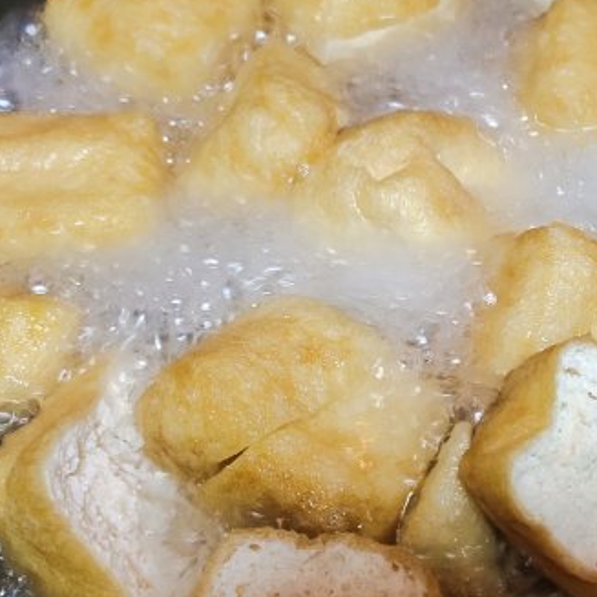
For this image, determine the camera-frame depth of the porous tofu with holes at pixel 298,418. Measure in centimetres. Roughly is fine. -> 25 centimetres
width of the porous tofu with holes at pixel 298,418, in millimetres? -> 50 millimetres
